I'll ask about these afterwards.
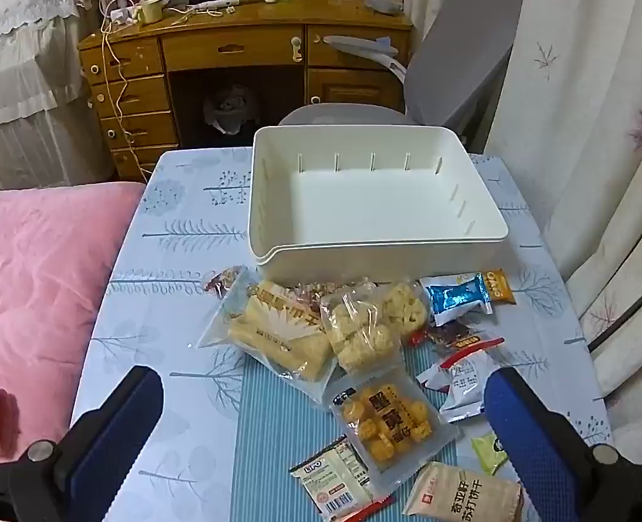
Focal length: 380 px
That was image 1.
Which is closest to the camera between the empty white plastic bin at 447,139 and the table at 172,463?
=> The table
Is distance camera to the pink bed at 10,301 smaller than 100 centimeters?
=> Yep
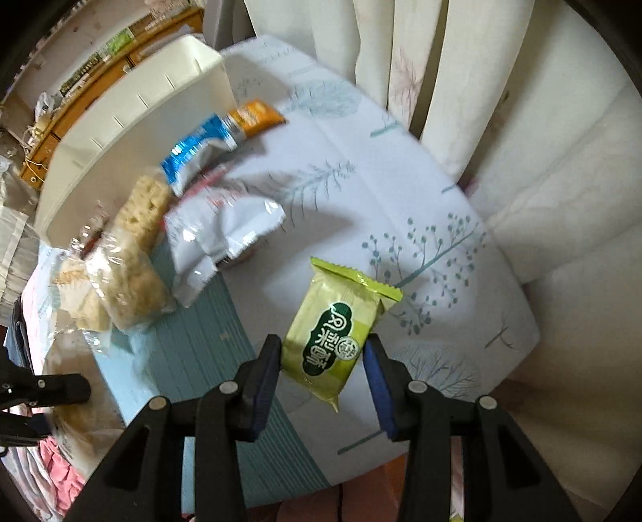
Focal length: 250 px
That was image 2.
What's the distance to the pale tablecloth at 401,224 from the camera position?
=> Approx. 19.6 centimeters
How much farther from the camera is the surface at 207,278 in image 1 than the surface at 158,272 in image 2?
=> 28.0 centimeters
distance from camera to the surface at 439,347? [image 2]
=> Approx. 17.2 centimeters
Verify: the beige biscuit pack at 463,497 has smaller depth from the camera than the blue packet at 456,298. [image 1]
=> Yep
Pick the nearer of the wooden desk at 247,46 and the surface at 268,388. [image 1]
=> The surface at 268,388
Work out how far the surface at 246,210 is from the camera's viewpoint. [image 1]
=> Approx. 56.2 centimeters
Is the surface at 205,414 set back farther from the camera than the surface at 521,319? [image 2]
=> Nope
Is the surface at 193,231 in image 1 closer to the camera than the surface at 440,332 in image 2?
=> Nope
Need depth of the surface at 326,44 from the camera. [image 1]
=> Approx. 107.3 centimeters
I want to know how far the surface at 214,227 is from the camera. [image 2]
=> Approx. 13.3 centimeters
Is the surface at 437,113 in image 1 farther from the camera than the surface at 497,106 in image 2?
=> Yep
